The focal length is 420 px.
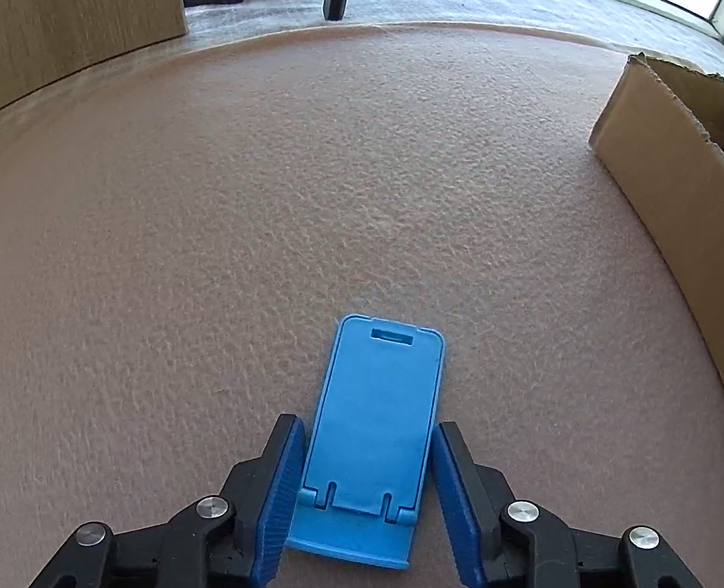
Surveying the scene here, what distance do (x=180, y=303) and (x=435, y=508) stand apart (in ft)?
0.365

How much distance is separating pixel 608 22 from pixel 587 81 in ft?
0.741

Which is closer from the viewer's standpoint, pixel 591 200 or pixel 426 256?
pixel 426 256

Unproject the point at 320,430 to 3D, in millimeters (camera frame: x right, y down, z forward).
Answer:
(-12, 39, 116)

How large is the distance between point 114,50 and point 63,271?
0.208m

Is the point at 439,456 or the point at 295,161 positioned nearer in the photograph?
the point at 439,456

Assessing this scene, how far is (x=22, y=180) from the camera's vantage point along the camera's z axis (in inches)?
6.92

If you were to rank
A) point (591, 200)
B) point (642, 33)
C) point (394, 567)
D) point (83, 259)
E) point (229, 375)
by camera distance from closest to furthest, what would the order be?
point (394, 567) → point (229, 375) → point (83, 259) → point (591, 200) → point (642, 33)

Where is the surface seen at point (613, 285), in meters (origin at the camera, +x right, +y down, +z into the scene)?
(0.107, -0.005, 0.155)

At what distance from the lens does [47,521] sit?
98mm

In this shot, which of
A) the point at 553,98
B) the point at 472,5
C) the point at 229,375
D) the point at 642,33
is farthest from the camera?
the point at 642,33

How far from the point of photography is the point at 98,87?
8.61 inches

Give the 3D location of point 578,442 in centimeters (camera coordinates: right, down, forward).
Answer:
(7.4, 5.0, 12.3)

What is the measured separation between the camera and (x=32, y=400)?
0.119 metres

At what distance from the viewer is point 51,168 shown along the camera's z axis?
0.179m

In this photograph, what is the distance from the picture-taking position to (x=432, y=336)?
134 millimetres

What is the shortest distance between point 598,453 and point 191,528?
128mm

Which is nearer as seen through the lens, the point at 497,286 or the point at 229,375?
the point at 229,375

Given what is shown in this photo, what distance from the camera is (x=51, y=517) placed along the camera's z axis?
99mm

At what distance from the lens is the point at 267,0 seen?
0.286m

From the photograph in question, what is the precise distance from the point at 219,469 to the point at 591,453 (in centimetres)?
12.3

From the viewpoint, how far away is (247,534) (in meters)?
0.069

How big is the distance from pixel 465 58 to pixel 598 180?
0.396 feet
